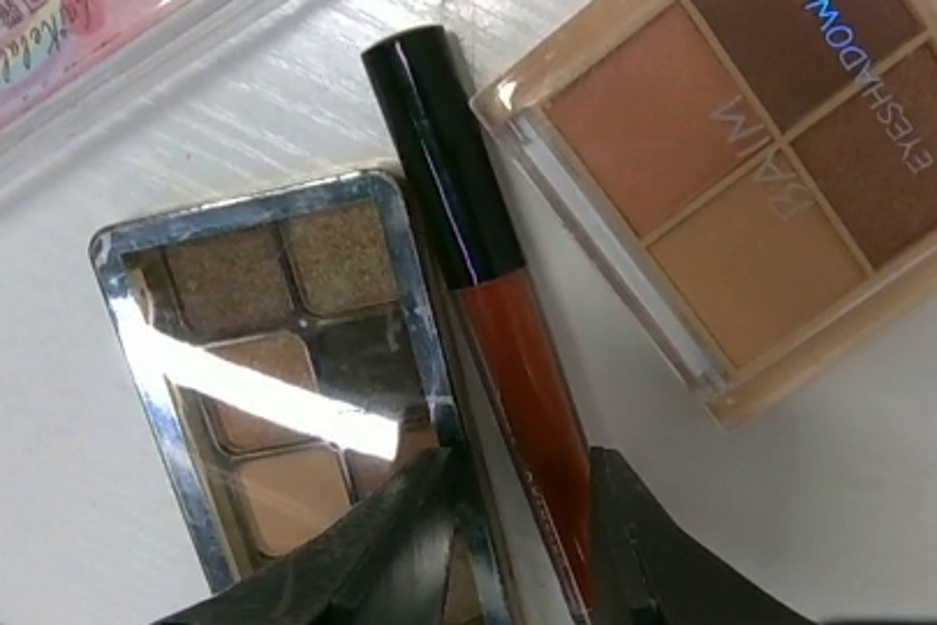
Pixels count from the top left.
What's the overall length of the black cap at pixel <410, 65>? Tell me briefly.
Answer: Looks like 4 cm.
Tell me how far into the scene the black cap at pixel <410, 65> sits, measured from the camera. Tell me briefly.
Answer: Maybe 13 cm.
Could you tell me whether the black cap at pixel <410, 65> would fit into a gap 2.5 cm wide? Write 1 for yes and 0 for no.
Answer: 1
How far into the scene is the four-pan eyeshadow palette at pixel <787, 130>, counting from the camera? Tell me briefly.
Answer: 14 cm from the camera.
